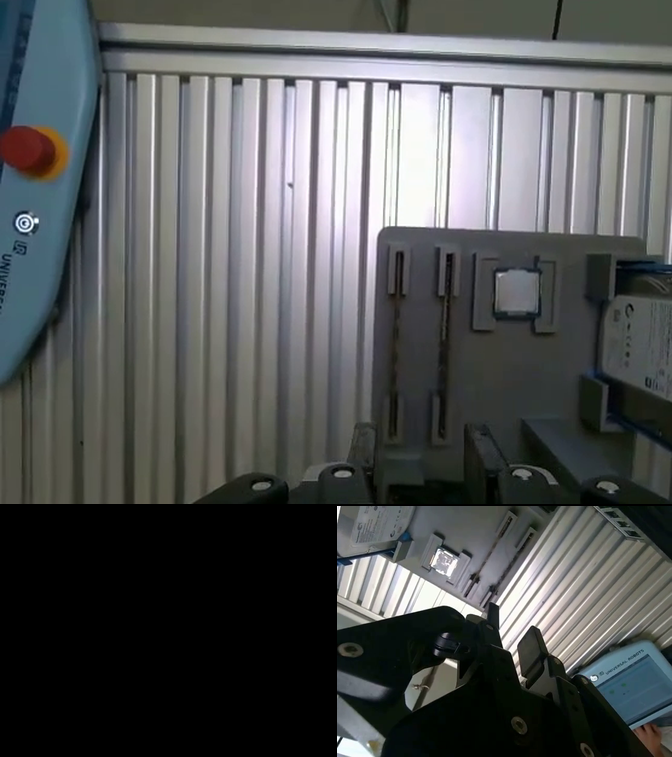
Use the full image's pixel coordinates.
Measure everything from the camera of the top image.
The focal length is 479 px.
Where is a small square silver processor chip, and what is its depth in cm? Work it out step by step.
Pixel: (516, 293)
Edges: (516, 269), (516, 316)
Apparent size = 316 − 269 = 47 px
Physical size ≈ 3.5 cm
Depth = focal length × physical size ÷ apparent size = 479 × 3.5 ÷ 47 = 35.7 cm
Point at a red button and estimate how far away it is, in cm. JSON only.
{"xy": [26, 149], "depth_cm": 31.1}
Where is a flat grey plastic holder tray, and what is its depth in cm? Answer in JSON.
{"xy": [483, 382], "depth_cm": 36.5}
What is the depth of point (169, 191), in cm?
36.3
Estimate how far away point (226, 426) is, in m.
0.373
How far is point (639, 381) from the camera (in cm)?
30.6
